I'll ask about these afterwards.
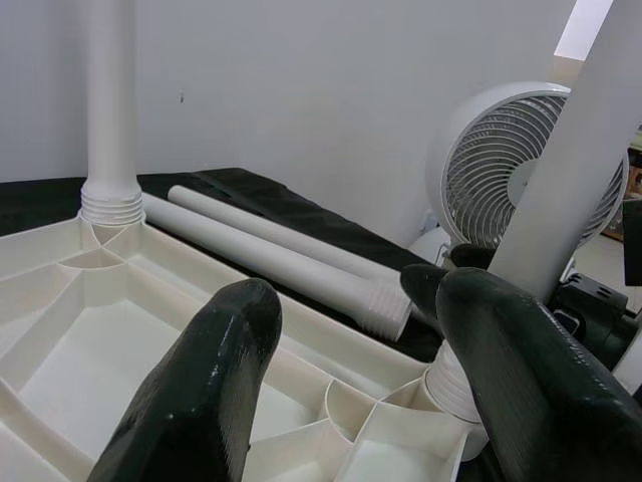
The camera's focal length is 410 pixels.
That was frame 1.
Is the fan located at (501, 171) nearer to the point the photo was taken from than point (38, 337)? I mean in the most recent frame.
no
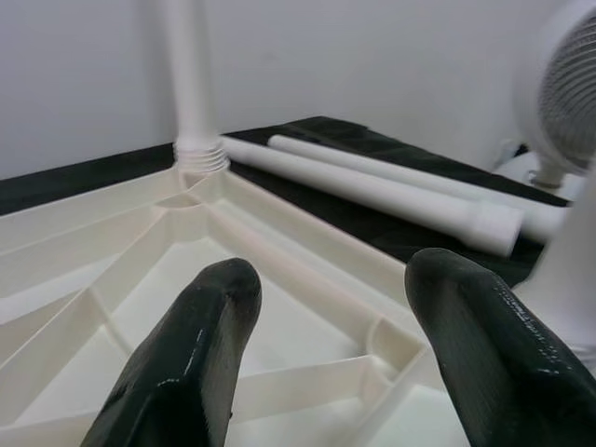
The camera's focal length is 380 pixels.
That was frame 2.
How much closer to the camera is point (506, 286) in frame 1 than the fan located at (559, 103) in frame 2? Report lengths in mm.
482 mm
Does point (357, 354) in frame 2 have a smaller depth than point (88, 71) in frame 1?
yes
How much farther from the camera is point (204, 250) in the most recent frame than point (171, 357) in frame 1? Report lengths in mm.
247 mm
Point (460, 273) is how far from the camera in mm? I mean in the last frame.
approximately 82 mm
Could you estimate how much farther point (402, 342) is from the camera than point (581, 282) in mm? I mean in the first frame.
approximately 126 mm
